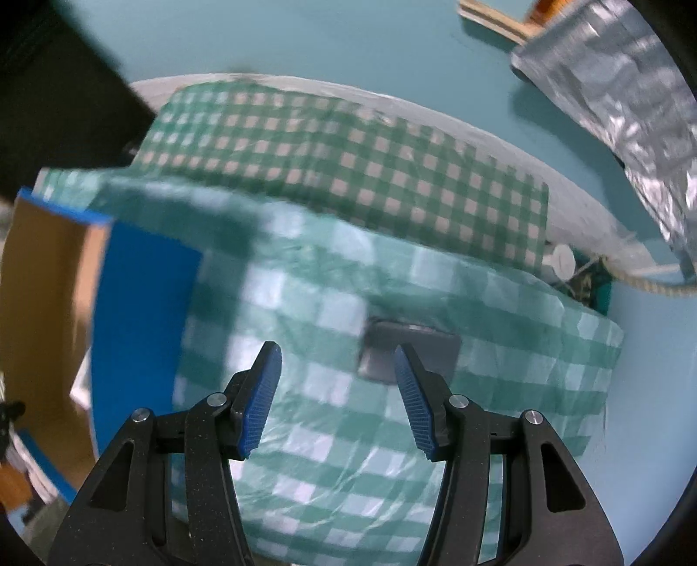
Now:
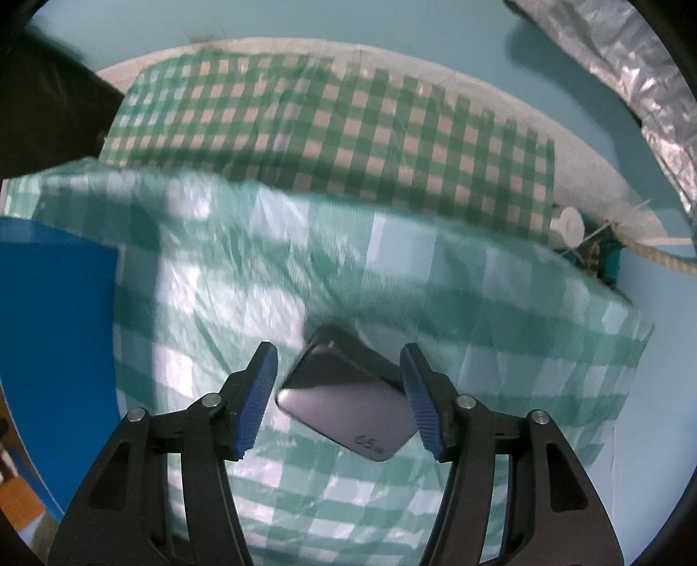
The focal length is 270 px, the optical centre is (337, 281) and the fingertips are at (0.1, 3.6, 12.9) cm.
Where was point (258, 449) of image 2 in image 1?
[313, 423]
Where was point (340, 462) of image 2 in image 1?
[381, 432]
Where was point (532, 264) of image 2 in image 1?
[520, 283]
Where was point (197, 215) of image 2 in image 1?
[287, 234]
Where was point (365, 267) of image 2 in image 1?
[409, 281]
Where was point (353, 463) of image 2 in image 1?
[391, 432]
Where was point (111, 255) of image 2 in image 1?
[195, 257]
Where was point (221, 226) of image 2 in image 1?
[308, 244]
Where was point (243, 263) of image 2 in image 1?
[324, 274]
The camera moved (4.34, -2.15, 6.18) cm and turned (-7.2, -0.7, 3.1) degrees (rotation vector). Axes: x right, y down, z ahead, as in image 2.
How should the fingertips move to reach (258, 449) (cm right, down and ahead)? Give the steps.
Same point in image 1: (313, 423)
Lens distortion: too large to triangulate
Depth ≈ 15.3 cm
Right of the camera ≈ -5.4 cm
Down from the camera ≈ 11.5 cm
Offset = (right, down, depth) − fingertips = (-5.4, 11.5, 15.3) − (0.1, 3.6, 12.9) = (-5.5, 7.9, 2.4) cm
Between the fingers? no
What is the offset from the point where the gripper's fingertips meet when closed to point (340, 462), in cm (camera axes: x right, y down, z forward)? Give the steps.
Same point in image 1: (381, 432)
Lens distortion: too large to triangulate
Depth ≈ 15.1 cm
Right of the camera ≈ 0.2 cm
Down from the camera ≈ 12.1 cm
Offset = (right, down, depth) − fingertips = (0.2, 12.1, 15.1) − (0.1, 3.6, 12.9) = (0.1, 8.5, 2.2) cm
Between the fingers? no
